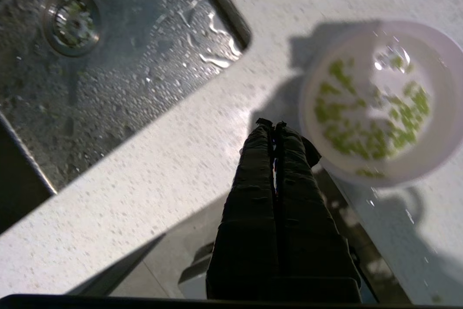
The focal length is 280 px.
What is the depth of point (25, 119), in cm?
56.9
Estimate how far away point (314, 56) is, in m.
0.25
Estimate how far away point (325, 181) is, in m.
0.27
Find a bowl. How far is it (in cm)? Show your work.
Pixel: (388, 92)
Edges: (387, 21), (387, 186)
Size in the image = 186 - 21 = 165 px
Physical size ≈ 12.3 cm
Depth = focal length · physical size / size in the image = 280 · 12.3 / 165 = 20.9 cm
